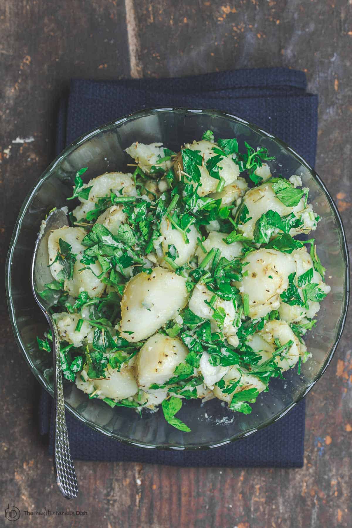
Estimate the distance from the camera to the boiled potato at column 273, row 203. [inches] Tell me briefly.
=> It's about 17.8 in away.
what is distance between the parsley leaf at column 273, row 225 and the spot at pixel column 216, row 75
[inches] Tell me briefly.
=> I'd say 6.6 in.
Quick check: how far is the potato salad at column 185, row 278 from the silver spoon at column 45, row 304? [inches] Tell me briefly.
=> Roughly 4.5 in.
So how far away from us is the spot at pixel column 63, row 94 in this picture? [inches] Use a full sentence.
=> The spot at pixel column 63, row 94 sits about 21.9 in away.
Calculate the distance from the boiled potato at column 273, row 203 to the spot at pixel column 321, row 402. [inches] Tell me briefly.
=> ~8.4 in
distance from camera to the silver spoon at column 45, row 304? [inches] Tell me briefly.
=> The depth is 19.0 in.
